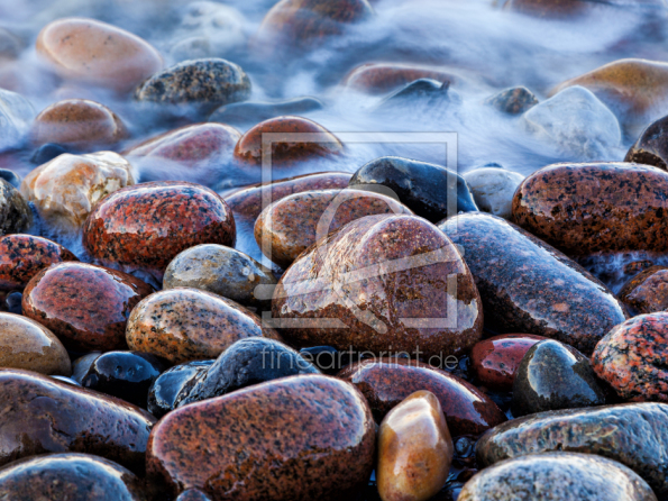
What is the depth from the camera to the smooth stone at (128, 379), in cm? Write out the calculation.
Edge pixels: (92, 361), (152, 383)
Real span across the line of sight ≈ 28.3 cm
Span in pixels = √((152 - 92)² + (383 - 361)²) = 64 px
Focal length ≈ 650 px
Distance = focal length × real span / span in pixels = 650 × 28.3 / 64 = 287.4 cm
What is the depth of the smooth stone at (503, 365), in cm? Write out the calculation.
Edge pixels: (478, 380), (545, 338)
Real span across the line of sight ≈ 37.2 cm
Span in pixels = √((545 - 478)² + (380 - 338)²) = 79 px
Distance = focal length × real span / span in pixels = 650 × 37.2 / 79 = 306.1 cm
